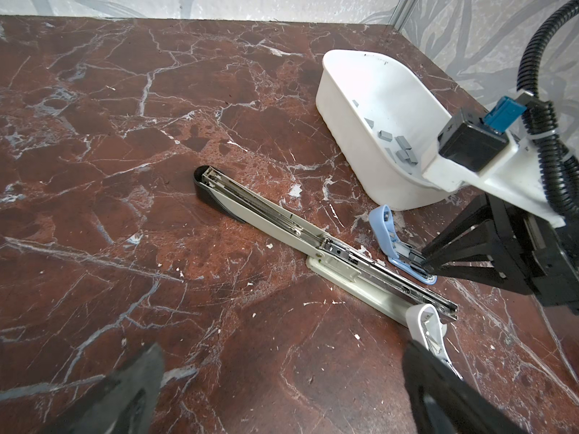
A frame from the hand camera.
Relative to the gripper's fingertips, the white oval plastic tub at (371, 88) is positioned 158 mm right, 83 mm up and 400 mm forward.
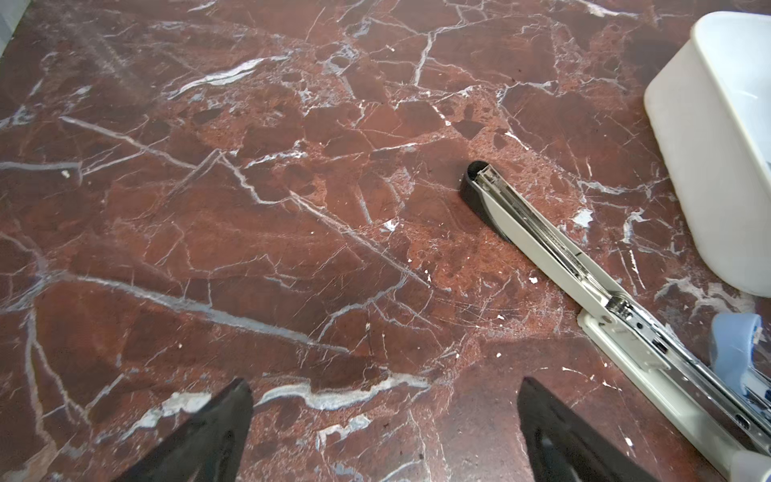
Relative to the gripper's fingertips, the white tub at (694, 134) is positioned 271 mm right, 59 mm up and 182 mm forward.
